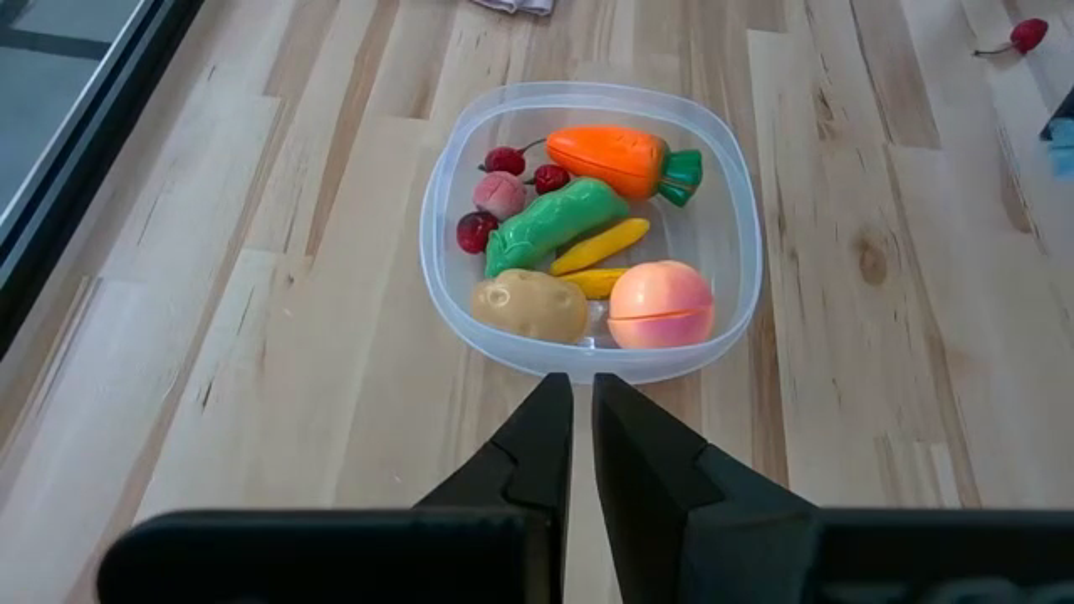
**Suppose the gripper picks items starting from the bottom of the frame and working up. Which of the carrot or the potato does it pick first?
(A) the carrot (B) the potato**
(B)

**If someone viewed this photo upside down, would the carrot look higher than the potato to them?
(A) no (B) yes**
(A)

